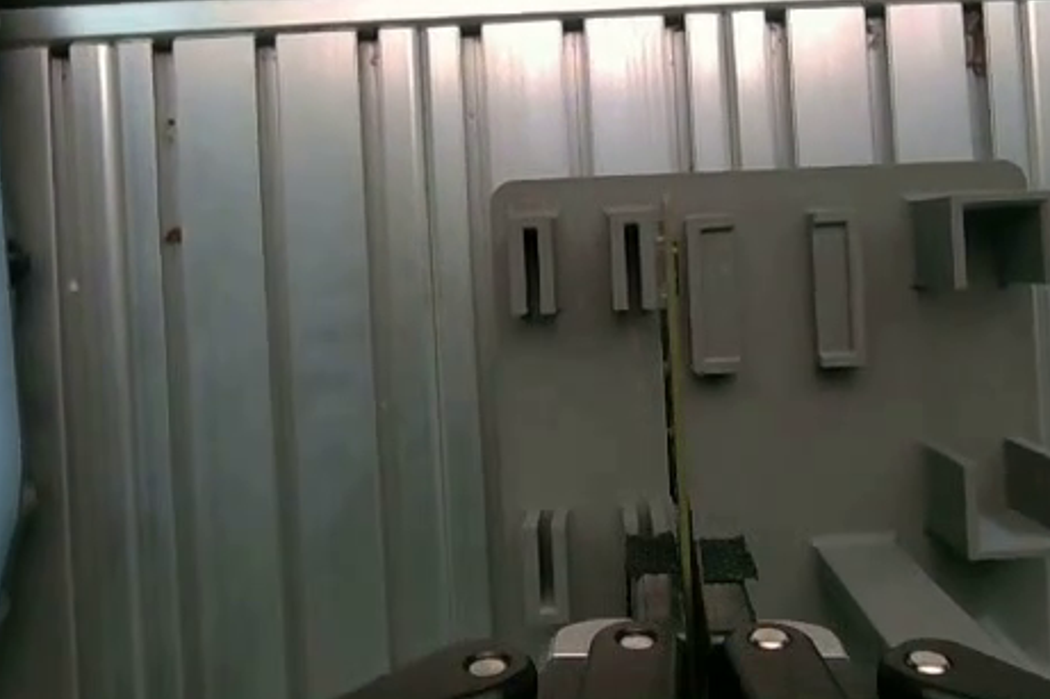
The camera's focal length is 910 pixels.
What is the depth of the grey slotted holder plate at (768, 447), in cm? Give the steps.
True size ≈ 21.4 cm
Opposite edges: (483, 393), (1036, 398)
Size in pixels = √((1036 − 483)² + (398 − 393)²) = 553 px
Distance from the camera = focal length × true size ÷ size in pixels = 910 × 21.4 ÷ 553 = 35.2 cm
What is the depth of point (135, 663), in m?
0.341
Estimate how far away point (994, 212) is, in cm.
33.7
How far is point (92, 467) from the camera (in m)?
0.342
